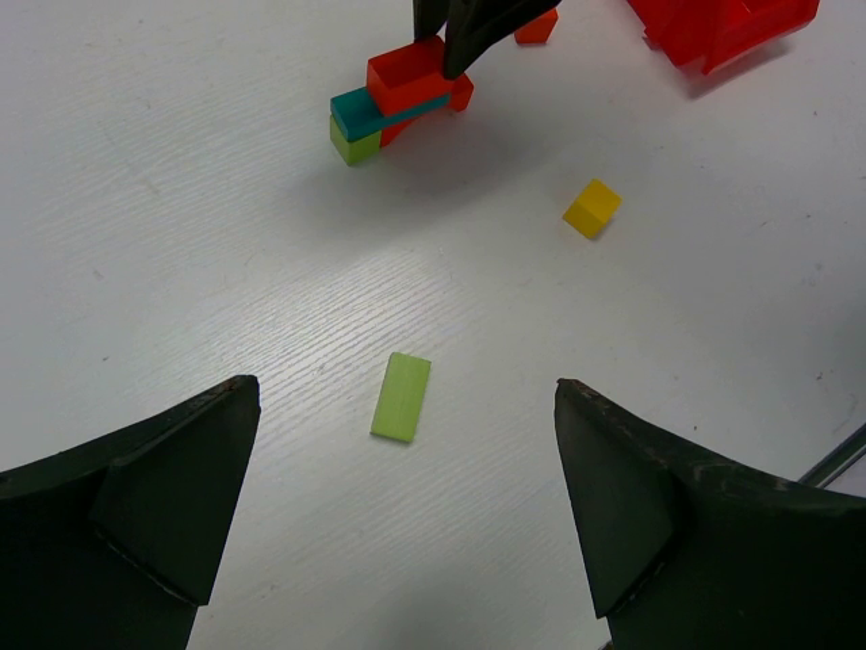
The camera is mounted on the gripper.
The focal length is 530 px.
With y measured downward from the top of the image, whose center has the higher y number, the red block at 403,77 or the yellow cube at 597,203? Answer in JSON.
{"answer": "the yellow cube"}
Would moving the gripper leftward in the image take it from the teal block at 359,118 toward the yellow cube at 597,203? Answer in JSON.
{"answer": "no"}
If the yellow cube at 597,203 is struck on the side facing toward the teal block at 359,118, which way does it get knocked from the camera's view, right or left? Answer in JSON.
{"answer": "right"}
